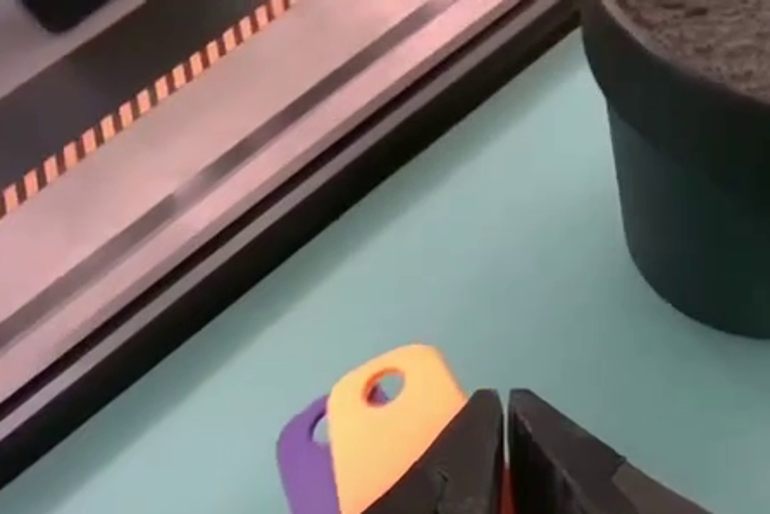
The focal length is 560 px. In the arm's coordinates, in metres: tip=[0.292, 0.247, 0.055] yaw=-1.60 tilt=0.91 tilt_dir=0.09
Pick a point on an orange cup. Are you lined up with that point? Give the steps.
Orange cup: at (386, 428)
Going straight down, the gripper lands at: (522, 485)
Gap right in the image ≈ -0.025 m
Gap up in the image ≈ 0.000 m
Image right, in the arm's axes = (cos(yaw), sin(yaw)) = (cos(-1.60), sin(-1.60)) = (-0.029, -1.000)
Image up, in the arm's axes = (-sin(yaw), cos(yaw)) = (1.000, -0.029)
Move = gap right × image right + gap up × image up = -0.025 × (-0.029, -1.000) + 0.000 × (1.000, -0.029) = (0.001, 0.025) m
Goal = tip + move = (0.292, 0.247) + (0.001, 0.025) = (0.293, 0.272) m
Length of the move = √(0.001² + 0.025²) = 0.025 m
Lined up (within 0.02 m)? 0.025 ≥ 0.02, so no
